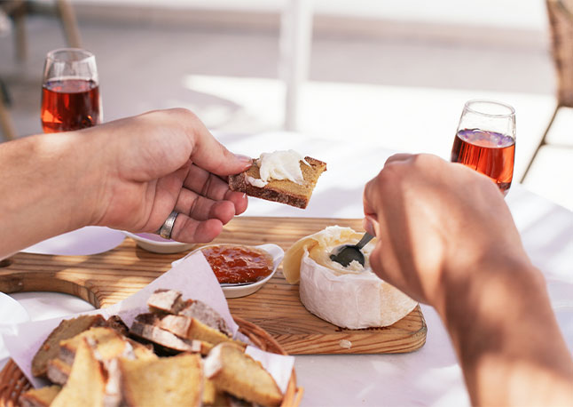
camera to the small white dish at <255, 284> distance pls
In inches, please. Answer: About 34.6 inches
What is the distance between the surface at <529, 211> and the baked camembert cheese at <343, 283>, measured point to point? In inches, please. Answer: About 11.9 inches
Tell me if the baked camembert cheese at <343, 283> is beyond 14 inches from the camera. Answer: Yes
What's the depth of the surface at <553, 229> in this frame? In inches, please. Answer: About 39.6 inches
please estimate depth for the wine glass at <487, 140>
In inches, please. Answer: About 36.2 inches
